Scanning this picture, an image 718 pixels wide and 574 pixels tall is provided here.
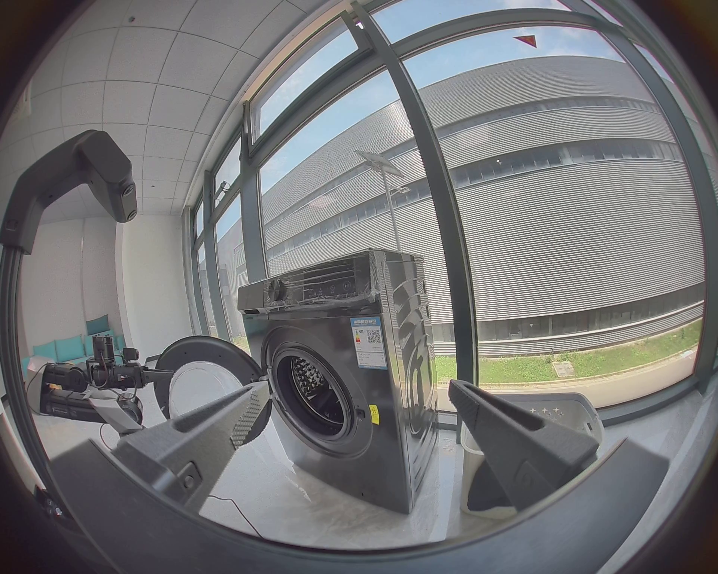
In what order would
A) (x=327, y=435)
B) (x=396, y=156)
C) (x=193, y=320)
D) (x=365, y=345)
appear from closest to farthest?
1. (x=365, y=345)
2. (x=327, y=435)
3. (x=396, y=156)
4. (x=193, y=320)

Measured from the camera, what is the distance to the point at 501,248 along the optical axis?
27.09 inches

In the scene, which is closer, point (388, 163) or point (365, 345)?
point (365, 345)

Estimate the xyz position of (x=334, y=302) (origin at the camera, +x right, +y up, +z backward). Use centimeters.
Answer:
(-5.1, -3.2, -40.1)

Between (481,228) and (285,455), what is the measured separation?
1.439 meters

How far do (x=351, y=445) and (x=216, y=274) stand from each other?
10.212ft

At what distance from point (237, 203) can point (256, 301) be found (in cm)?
218.3

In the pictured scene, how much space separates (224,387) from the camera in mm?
535

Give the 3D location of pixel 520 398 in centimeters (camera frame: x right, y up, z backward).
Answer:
(50.0, -34.5, -43.6)

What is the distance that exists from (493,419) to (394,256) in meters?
0.405

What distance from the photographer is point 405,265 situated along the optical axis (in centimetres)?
50.4

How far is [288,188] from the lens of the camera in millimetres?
1391

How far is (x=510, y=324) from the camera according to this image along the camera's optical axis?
27.78 inches

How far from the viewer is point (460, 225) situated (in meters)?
0.631

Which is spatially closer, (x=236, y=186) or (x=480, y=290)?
(x=480, y=290)

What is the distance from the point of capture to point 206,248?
2577 millimetres

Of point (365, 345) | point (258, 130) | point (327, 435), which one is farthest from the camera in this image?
point (258, 130)

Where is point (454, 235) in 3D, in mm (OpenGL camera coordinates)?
(332, 180, -620)

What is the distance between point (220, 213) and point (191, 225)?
6.531ft

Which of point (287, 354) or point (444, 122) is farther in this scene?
point (444, 122)

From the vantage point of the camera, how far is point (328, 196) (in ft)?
3.779

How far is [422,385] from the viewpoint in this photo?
51.8 centimetres

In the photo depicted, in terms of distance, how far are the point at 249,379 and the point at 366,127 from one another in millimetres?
1377
